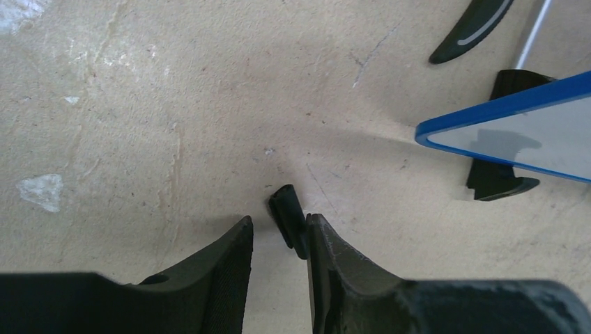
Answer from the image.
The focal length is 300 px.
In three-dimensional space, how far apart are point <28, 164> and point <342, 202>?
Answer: 144 millimetres
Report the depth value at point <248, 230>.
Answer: 123 millimetres
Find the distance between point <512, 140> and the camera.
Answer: 121 millimetres
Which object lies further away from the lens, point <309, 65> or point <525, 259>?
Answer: point <525, 259>
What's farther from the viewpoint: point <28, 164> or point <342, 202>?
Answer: point <342, 202>
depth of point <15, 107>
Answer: 116 millimetres
